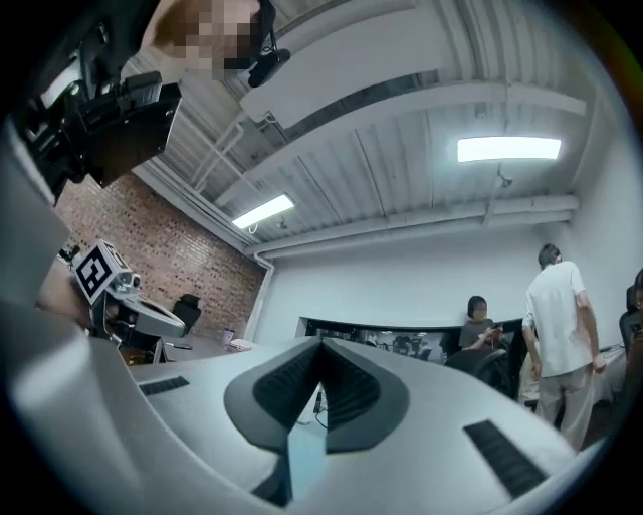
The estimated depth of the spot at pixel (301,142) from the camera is 1.16 meters.
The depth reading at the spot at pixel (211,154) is 1.29 meters.
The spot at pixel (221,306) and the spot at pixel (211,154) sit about 2.35 meters from each other.
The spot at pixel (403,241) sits 2.08 meters from the camera.
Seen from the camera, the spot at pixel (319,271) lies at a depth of 2.60 meters.
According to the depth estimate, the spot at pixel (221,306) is 2.32 meters from the camera.
